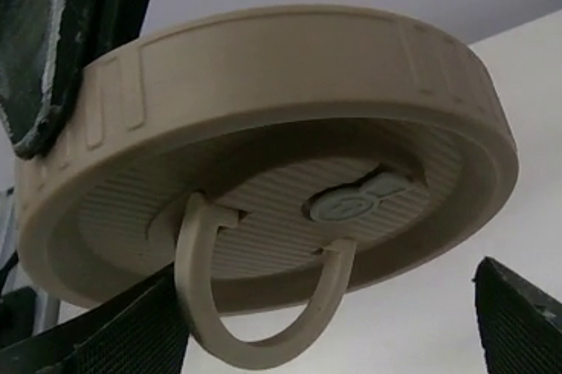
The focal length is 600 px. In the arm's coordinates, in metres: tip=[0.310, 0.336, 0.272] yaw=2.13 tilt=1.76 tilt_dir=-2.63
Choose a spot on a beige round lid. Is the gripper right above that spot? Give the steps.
Beige round lid: pixel (226, 95)
Spot straight below the gripper: (331, 277)
Error right in the picture: about 0.000 m
Error up in the picture: about -0.021 m, after correcting for the viewing angle (in raw pixels, the point is above the landing spot)
Picture right, in the arm's axes = (cos(yaw), sin(yaw)) = (cos(2.13), sin(2.13)) = (-0.531, 0.848)
Picture up, in the arm's axes = (-sin(yaw), cos(yaw)) = (-0.848, -0.531)
Move = error right * picture right + error up * picture up = 0.000 * (-0.531, 0.848) + (-0.021) * (-0.848, -0.531) = (0.018, 0.011) m
New position = tip + move = (0.310, 0.336) + (0.018, 0.011) = (0.328, 0.347) m
Distance to move = sqrt(0.018^2 + 0.011^2) = 0.021 m
Lined up (within 0.02 m)? 0.021 >= 0.02, so no
